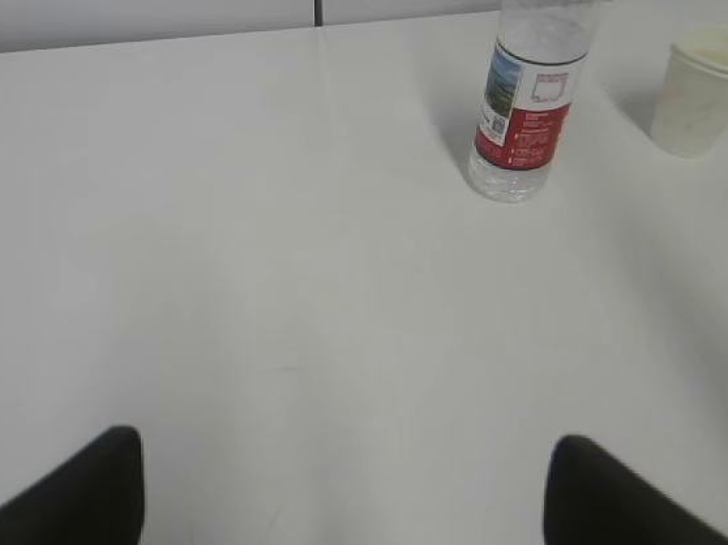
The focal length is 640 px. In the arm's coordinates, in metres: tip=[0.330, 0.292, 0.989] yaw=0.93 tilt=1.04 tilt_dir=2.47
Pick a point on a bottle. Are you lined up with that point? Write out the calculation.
Bottle: at (525, 110)
Going straight down, the gripper lands: below the image
Error right in the image ≈ 0.127 m
Error up in the image ≈ 0.329 m
Image right, in the arm's axes = (cos(yaw), sin(yaw)) = (cos(0.93), sin(0.93)) = (0.598, 0.802)
Image up, in the arm's axes = (-sin(yaw), cos(yaw)) = (-0.802, 0.598)
Move = error right * image right + error up * image up = 0.127 * (0.598, 0.802) + 0.329 * (-0.802, 0.598) = (-0.188, 0.299) m
Target = tip + move = (0.330, 0.292) + (-0.188, 0.299) = (0.142, 0.591) m
Length of the move = sqrt((-0.188)^2 + 0.299^2) = 0.353 m
Lined up (within 0.02 m)? 0.353 >= 0.02, so no
